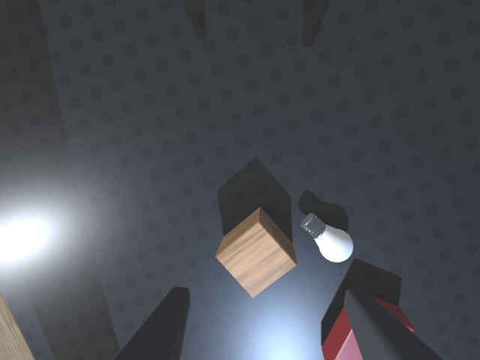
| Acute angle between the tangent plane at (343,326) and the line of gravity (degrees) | 0 |
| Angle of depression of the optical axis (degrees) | 79 |
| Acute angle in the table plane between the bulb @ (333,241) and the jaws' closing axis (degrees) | 41 |
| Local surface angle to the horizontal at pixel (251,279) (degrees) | 0 |
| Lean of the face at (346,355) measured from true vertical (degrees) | 90 |
